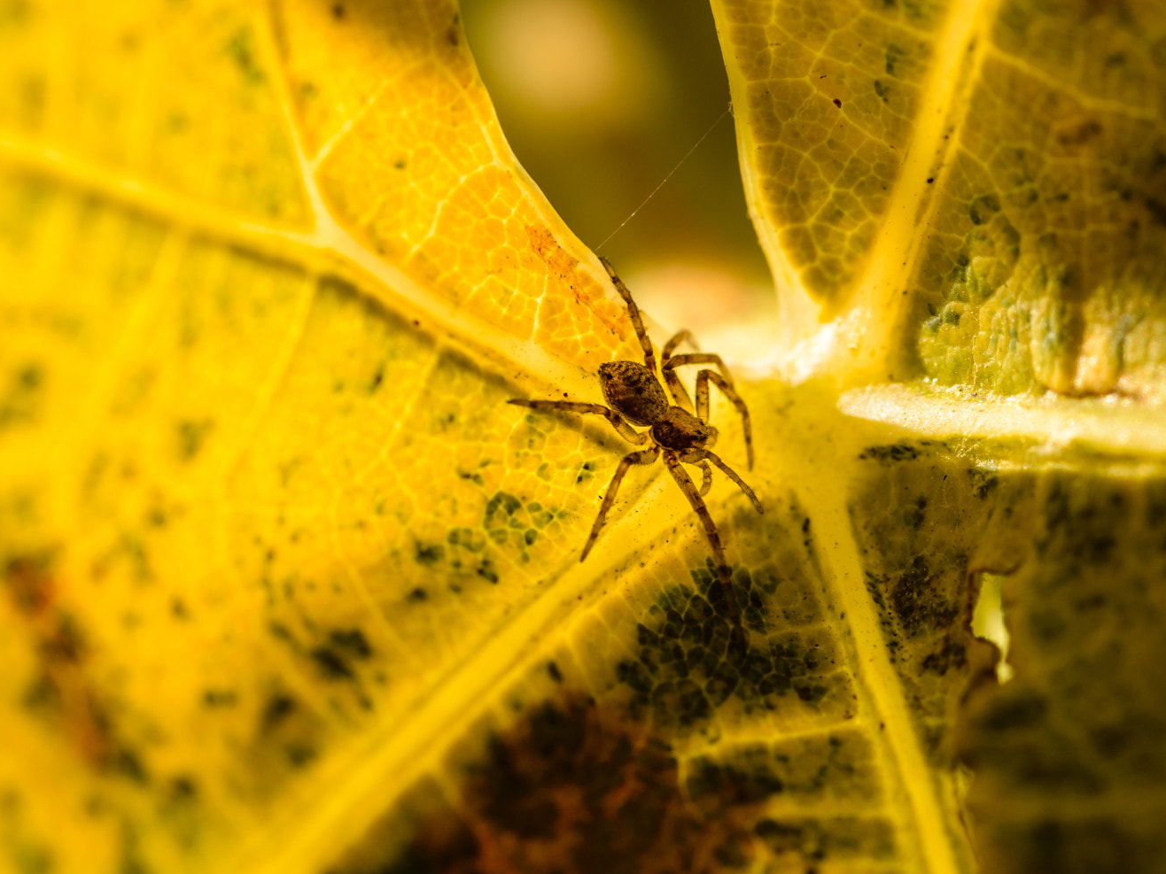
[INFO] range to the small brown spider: 1.7 in
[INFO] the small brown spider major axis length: 0.5 in
